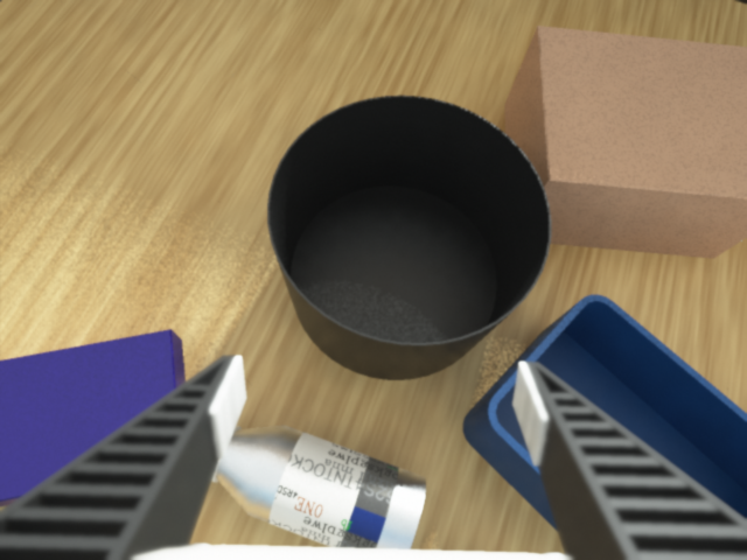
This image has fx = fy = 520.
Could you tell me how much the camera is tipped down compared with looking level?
67°.

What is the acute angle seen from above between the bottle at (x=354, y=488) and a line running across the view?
19°.

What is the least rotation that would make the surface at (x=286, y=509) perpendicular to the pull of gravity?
37°.

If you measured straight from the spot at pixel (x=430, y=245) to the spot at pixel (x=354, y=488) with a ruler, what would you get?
164 mm.

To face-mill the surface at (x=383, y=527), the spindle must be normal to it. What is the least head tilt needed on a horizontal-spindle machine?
74°.

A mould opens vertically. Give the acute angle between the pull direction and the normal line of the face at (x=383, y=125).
88°.

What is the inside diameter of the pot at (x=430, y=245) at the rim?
141 mm.

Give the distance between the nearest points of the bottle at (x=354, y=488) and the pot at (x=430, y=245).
44 mm.

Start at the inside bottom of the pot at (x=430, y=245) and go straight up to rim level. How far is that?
85 mm.

